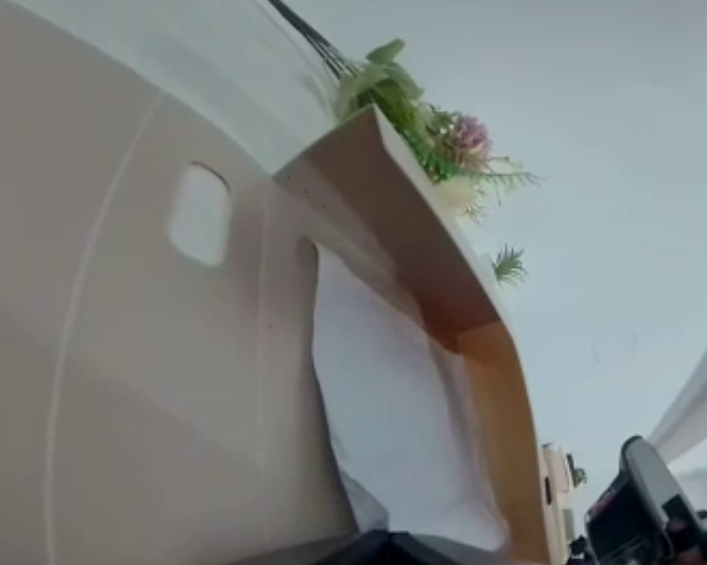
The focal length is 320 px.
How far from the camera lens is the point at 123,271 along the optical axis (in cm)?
7.6

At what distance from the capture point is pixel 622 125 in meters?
0.322

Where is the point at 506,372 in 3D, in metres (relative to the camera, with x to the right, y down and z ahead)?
(0.112, 0.062, 0.216)

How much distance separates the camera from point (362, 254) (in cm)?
18.3

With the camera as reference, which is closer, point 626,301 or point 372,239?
point 372,239

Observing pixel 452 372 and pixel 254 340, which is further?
pixel 452 372

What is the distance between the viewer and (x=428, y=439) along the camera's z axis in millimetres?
154

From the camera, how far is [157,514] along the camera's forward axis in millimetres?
54

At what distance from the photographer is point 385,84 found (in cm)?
24.5

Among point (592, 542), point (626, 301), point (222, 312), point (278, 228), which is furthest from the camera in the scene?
point (626, 301)

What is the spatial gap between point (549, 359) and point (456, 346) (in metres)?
0.653

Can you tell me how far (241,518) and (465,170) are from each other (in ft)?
0.876

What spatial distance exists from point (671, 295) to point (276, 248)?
784 millimetres

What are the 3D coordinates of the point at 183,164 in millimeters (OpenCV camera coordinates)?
(-57, -42, 108)

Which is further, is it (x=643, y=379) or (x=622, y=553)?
(x=643, y=379)

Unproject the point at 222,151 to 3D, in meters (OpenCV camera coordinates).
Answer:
(-0.051, -0.053, 0.127)

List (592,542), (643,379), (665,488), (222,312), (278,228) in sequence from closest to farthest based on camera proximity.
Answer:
1. (222,312)
2. (278,228)
3. (665,488)
4. (592,542)
5. (643,379)

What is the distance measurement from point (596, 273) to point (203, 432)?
636 mm

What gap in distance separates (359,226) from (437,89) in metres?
0.259

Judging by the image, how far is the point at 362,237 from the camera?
17.3cm

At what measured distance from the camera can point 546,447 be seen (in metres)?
1.352

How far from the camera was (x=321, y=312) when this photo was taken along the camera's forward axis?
137 millimetres

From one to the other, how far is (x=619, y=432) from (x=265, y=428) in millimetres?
1953
